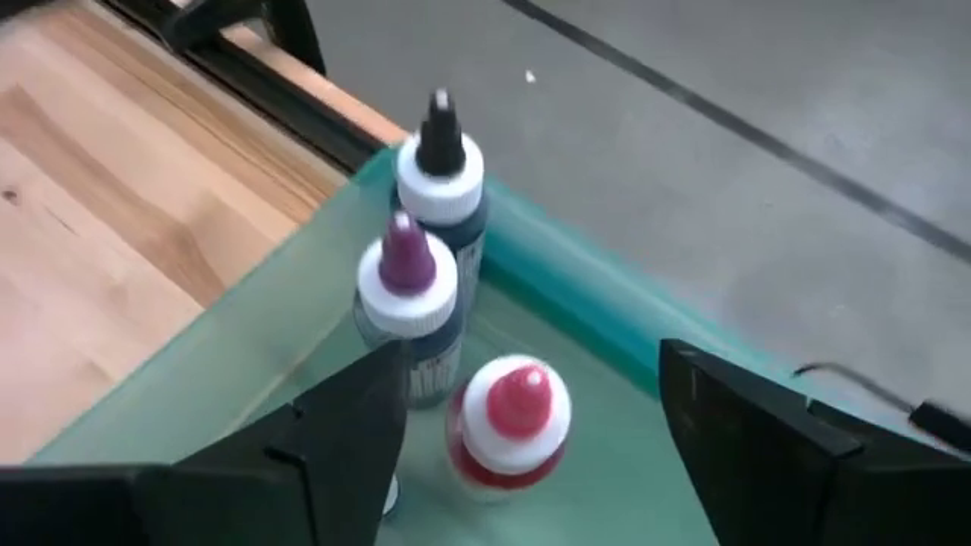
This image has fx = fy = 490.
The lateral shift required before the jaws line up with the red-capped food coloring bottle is 0.007 m left.
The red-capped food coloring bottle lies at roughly 0.113 m from the camera.
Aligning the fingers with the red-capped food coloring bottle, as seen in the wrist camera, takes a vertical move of 0.016 m down.
